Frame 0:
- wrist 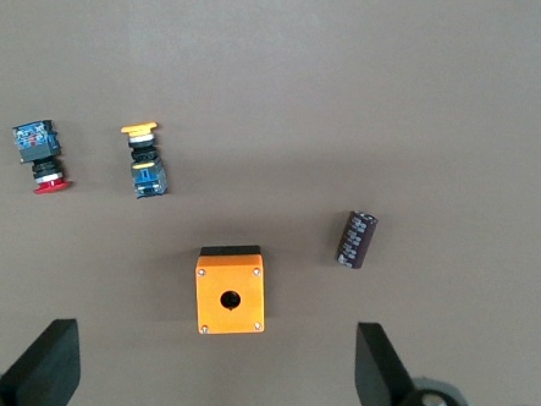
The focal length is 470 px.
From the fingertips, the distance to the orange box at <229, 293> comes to 0.37 m.
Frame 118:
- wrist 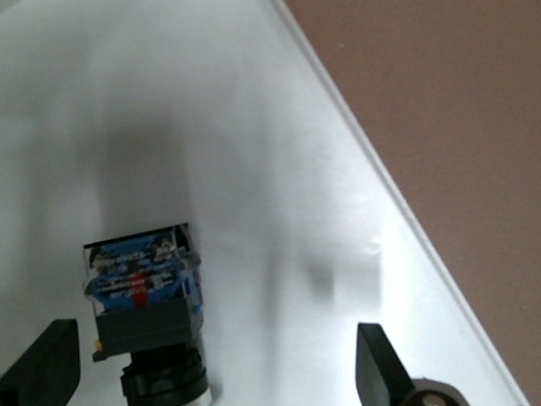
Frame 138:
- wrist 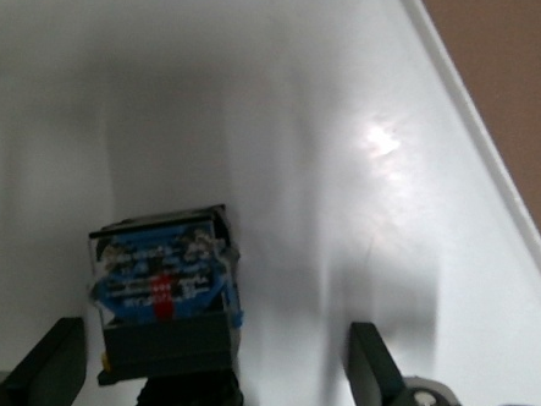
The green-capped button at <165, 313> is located 0.05 m from the end effector's fingertips.
